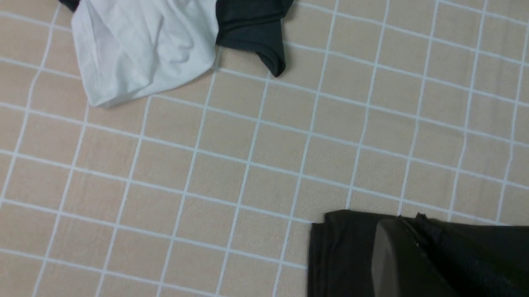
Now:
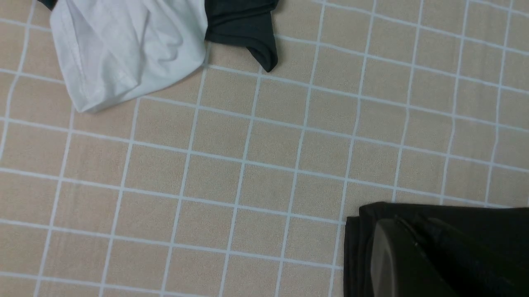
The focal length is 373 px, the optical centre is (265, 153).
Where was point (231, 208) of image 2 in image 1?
[233, 208]
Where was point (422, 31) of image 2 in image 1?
[435, 43]
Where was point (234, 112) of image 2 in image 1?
[241, 114]
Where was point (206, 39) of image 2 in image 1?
[217, 44]
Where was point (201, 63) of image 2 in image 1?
[210, 66]
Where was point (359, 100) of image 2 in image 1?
[367, 109]
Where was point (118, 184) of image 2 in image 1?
[126, 176]
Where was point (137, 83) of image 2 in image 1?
[149, 82]
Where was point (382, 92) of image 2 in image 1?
[391, 102]
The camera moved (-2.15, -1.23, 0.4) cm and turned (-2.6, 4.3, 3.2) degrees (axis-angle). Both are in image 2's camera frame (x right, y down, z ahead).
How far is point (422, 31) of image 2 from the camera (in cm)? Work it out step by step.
Same point in image 1: (435, 43)
Lens distortion: small
Corrected for the turn = (435, 43) rotated by (2.6, -4.3, -3.2) degrees = (398, 20)
Parallax in x = 398 - 422 = -24 px
Pixels from centre = 398 - 265 = 133 px
Depth = (focal length · move right - pixels from centre · move ahead) / parallax = (373 · (-2.15) - 133 · 0.4) / (-24) = (-801.95 - 53.2) / (-24) = -855.15 / (-24) = 35.6 cm
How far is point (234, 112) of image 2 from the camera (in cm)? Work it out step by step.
Same point in image 1: (241, 114)
Lens distortion: small
Corrected for the turn = (241, 114) rotated by (2.6, -4.3, -3.2) degrees = (210, 99)
Parallax in x = 210 - 234 = -24 px
Pixels from centre = 210 - 265 = -55 px
Depth = (focal length · move right - pixels from centre · move ahead) / parallax = (373 · (-2.15) - (-55) · 0.4) / (-24) = (-801.95 - (-22)) / (-24) = -779.95 / (-24) = 32.5 cm
